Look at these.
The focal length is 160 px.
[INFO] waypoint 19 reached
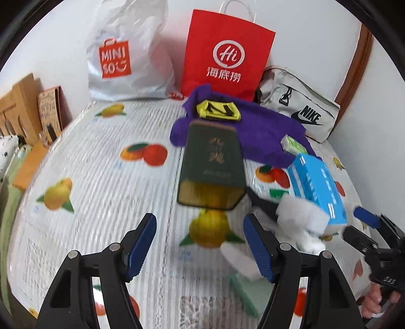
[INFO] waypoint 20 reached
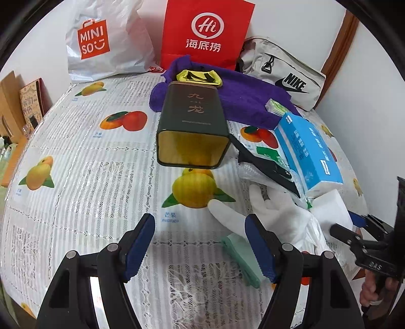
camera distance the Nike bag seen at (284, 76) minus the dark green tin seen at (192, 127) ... 20.3 centimeters
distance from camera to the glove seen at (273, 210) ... 15.2 centimeters
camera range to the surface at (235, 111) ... 25.9 centimeters
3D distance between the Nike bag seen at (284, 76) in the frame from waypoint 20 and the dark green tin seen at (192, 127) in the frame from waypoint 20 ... 42.4 centimeters
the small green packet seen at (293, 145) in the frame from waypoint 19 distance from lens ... 30.7 centimeters
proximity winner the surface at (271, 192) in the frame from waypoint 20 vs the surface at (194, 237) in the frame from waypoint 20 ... The surface at (194, 237) in the frame from waypoint 20
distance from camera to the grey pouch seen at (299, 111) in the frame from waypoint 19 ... 38.7 centimeters
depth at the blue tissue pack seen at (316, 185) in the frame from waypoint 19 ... 21.2 centimeters
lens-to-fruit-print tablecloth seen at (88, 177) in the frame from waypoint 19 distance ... 20.3 centimeters
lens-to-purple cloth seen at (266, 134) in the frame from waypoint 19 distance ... 36.3 centimeters
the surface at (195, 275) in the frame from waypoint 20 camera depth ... 13.2 centimeters
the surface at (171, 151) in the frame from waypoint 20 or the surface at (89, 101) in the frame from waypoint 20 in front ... The surface at (171, 151) in the frame from waypoint 20
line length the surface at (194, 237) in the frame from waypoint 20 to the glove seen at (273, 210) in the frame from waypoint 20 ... 9.0 centimeters
